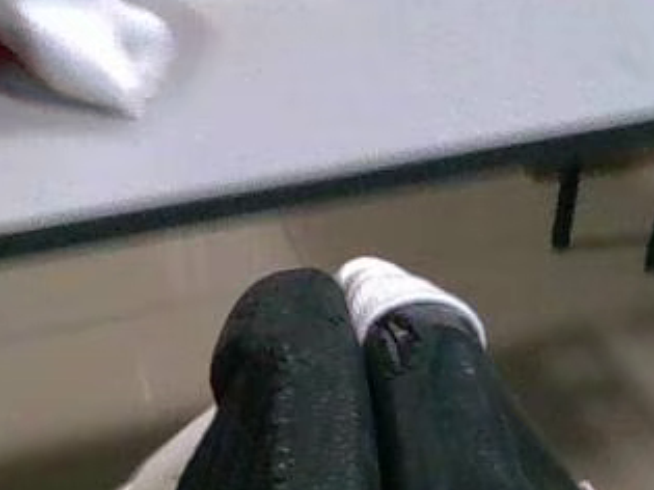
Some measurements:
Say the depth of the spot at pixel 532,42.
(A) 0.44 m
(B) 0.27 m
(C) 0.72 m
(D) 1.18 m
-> A
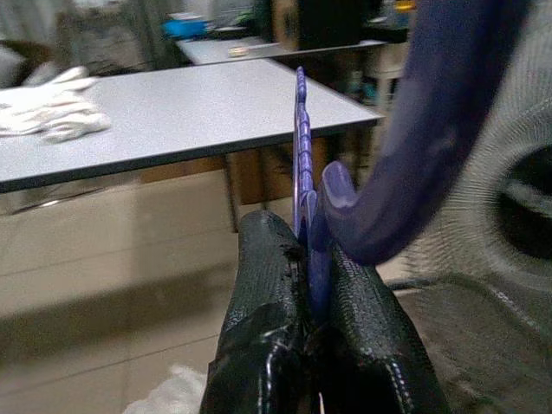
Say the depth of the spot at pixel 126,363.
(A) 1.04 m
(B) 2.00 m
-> A
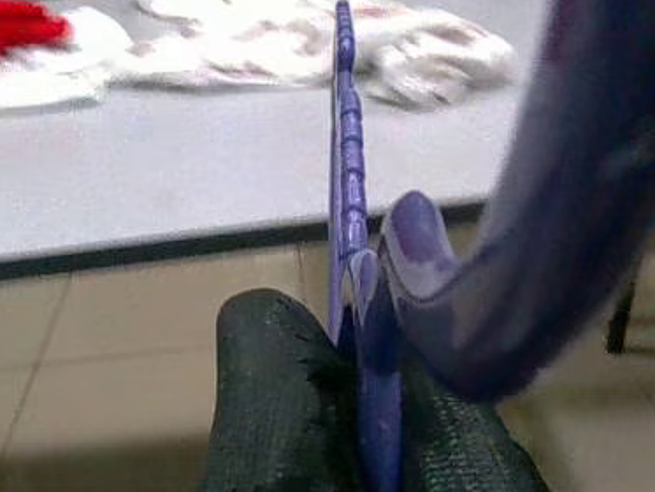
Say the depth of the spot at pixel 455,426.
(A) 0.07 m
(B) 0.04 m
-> A
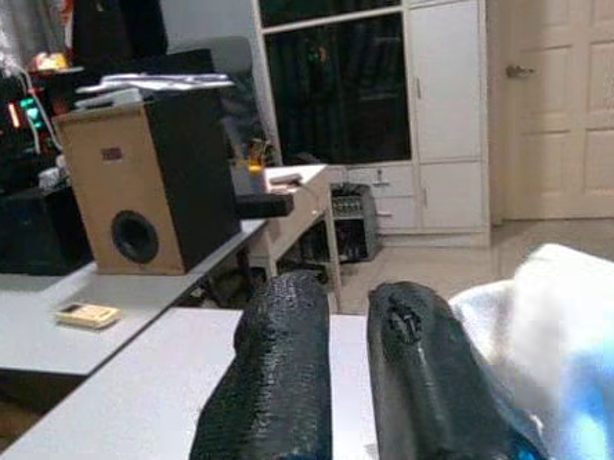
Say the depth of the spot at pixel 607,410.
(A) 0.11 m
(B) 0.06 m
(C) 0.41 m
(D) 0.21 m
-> A
